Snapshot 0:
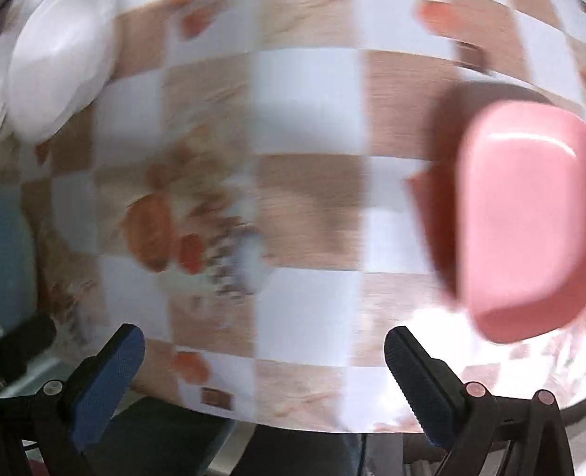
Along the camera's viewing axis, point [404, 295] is 16.5 cm out.
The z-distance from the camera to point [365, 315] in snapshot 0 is 16.9 cm.
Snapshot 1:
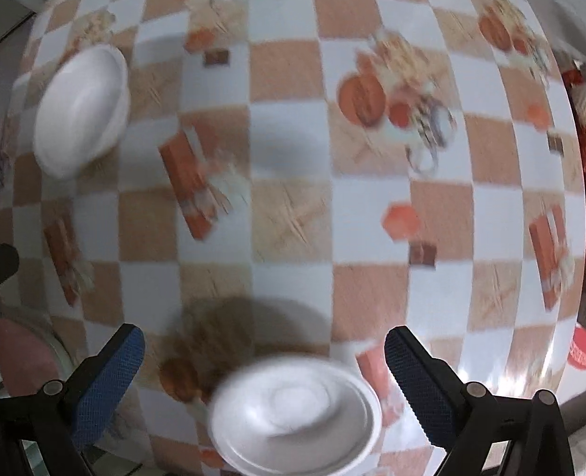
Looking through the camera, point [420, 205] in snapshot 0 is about 16.6 cm away.
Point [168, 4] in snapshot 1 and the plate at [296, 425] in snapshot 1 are 46.5 cm apart.
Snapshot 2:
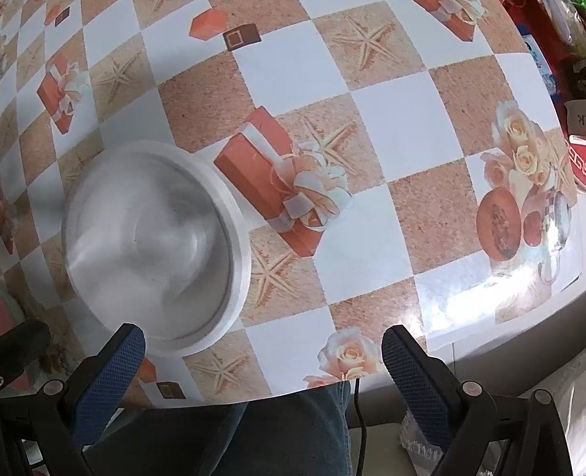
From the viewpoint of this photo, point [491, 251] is 18.4 cm away.
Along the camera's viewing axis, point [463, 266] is 18.9 cm out.
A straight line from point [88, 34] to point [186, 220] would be 23.6 cm long.
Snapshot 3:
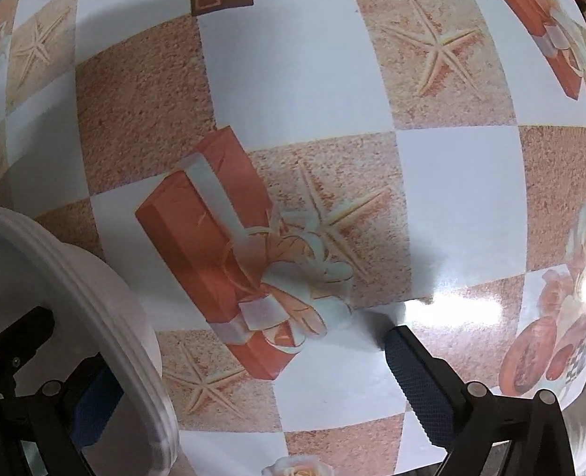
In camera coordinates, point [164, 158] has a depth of 9.1 cm.
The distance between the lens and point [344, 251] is 9.7 cm.
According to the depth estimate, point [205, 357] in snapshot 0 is 19.0 cm from the camera.
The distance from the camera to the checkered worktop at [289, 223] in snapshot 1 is 23.3 cm.
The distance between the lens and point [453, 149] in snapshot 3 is 8.8 cm.
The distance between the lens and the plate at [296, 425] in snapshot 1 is 22.7 cm.
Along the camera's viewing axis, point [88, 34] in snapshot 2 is 18.6 cm out.
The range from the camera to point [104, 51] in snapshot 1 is 20.6 cm.
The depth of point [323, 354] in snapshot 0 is 17.6 cm.
